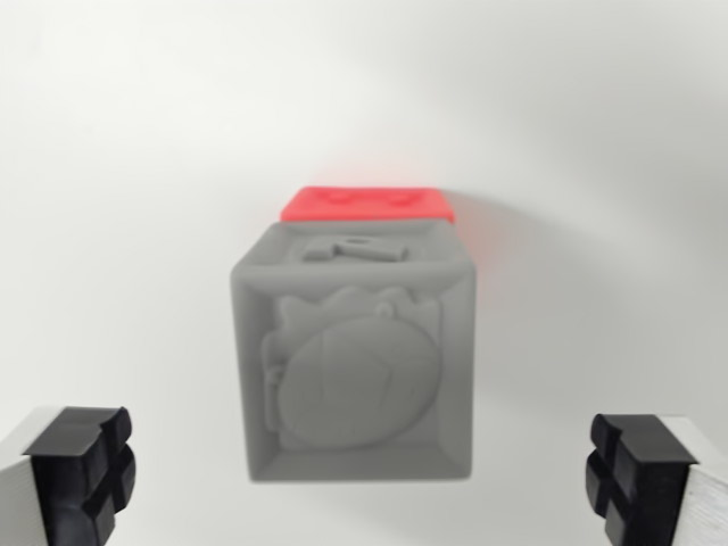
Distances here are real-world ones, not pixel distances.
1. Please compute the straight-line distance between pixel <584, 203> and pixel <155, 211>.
Approximately 172 mm.
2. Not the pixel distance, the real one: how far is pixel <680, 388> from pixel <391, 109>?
Roughly 172 mm in a straight line.
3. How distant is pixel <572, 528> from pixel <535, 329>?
Somewhere around 101 mm.
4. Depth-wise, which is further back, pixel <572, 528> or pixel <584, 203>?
Looks like pixel <572, 528>.
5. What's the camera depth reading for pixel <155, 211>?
I'd say 234 mm.
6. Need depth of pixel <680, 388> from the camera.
About 251 mm.
